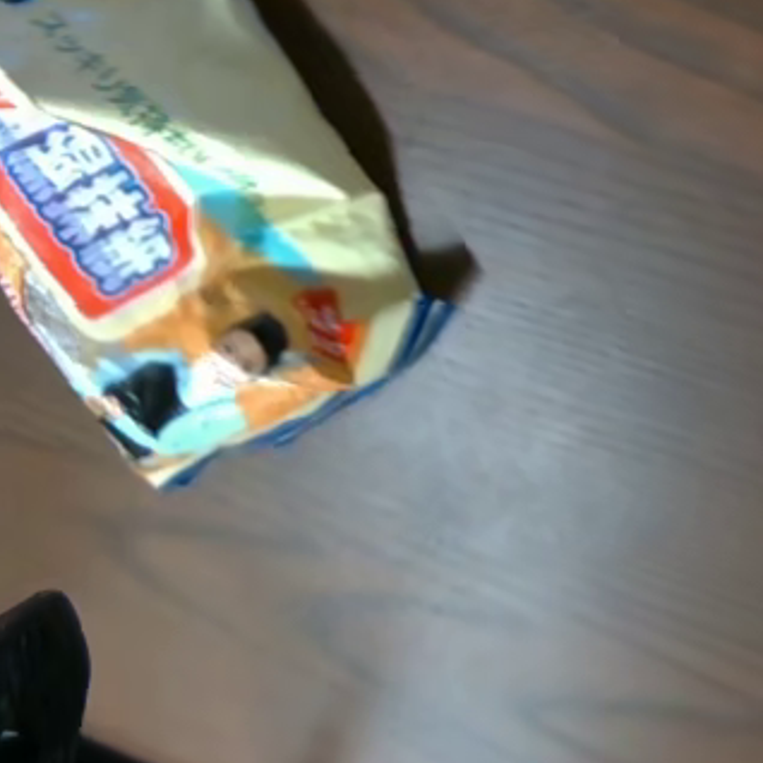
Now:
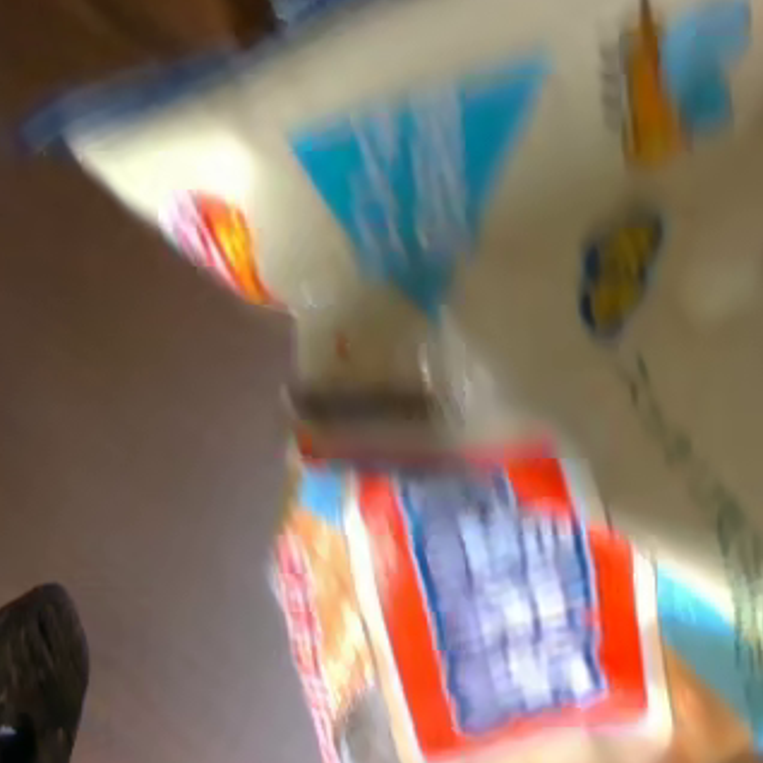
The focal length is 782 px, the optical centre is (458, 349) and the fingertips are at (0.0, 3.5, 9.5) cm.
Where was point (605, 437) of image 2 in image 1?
[20, 59]
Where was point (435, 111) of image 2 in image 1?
out of view
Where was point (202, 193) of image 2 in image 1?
out of view
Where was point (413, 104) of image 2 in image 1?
out of view
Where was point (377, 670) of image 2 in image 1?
[28, 263]
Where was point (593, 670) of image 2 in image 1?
[169, 241]
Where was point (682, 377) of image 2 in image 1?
[98, 22]
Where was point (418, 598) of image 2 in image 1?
[27, 207]
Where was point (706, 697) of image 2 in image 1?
[218, 234]
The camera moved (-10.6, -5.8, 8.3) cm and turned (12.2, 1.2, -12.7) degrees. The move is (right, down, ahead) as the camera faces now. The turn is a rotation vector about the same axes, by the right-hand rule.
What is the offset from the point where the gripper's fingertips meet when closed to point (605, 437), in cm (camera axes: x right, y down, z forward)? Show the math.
Match in image 1: (20, 59)
Lens distortion: small
Corrected for the turn = (20, 59) rotated by (-12.2, -1.2, 12.7) degrees = (81, 150)
Parallax in x = 81 - 605 = -524 px
Pixels from centre = 81 - 458 = -377 px
Depth = (focal length × move right - pixels from centre × move ahead) / parallax = (782 × (-10.6) - (-377) × 8.3) / (-524) = (-8289.2 - (-3129.1)) / (-524) = -5160.1 / (-524) = 9.8 cm
Right of the camera = (x - centre x) × depth / focal length = (605 - 458) × 9.8 / 782 = 1.8 cm
Down from the camera = (y - centre y) × depth / focal length = (437 - 349) × 9.8 / 782 = 1.1 cm
From the fingertips = (right, down, depth) - fingertips = (1.8, 1.1, 9.8) - (0.0, 3.5, 9.5) = (1.8, -2.4, 0.3) cm
Would the fingertips close on that exact spot? no
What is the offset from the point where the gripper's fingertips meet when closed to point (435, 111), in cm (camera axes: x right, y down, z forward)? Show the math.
Match in image 1: out of view, so can't triangulate
Estimated depth ≈ 8.6 cm
Right of the camera = (x - centre x) × depth / focal length = (435 - 458) × 8.6 / 782 = -0.3 cm
Down from the camera = (y - centre y) × depth / focal length = (111 - 349) × 8.6 / 782 = -2.6 cm
From the fingertips = (right, down, depth) - fingertips = (-0.3, -2.6, 8.6) - (0.0, 3.5, 9.5) = (-0.3, -6.1, -0.9) cm
Would the fingertips close on that exact spot? no
